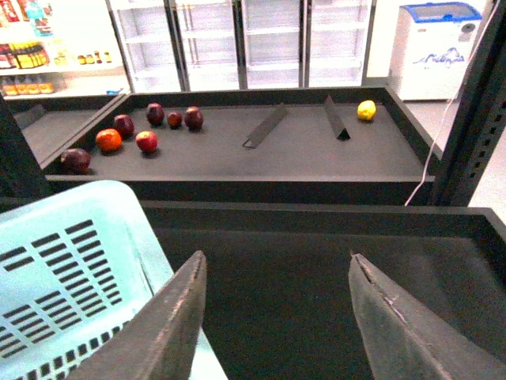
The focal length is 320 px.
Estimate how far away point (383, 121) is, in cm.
118.4
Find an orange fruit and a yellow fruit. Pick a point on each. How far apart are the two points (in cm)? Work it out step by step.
Orange fruit: at (109, 140), depth ≈ 111.2 cm
Yellow fruit: at (365, 109), depth ≈ 118.9 cm
Gap in the image plane ≈ 94.5 cm
Depth gap = 118.9 - 111.2 = 7.7 cm
Total distance = √(gap in the image plane² + depth gap²) = √(94.5² + 7.7²) = 94.8 cm
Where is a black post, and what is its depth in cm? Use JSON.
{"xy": [474, 119], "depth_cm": 60.7}
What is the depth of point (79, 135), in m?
1.101
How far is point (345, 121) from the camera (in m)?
1.212
